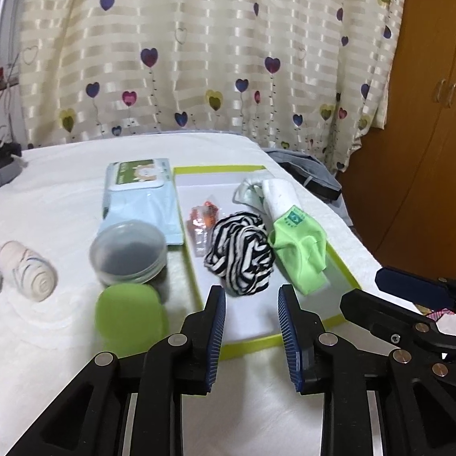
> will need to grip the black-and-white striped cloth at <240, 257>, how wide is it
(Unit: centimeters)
7.1 centimeters
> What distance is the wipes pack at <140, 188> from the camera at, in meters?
0.239 meters
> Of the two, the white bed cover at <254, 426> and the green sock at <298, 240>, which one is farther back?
The green sock
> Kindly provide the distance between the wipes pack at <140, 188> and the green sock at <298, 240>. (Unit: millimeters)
176 millimeters
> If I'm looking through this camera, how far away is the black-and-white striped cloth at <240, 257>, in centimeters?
22.6 centimeters
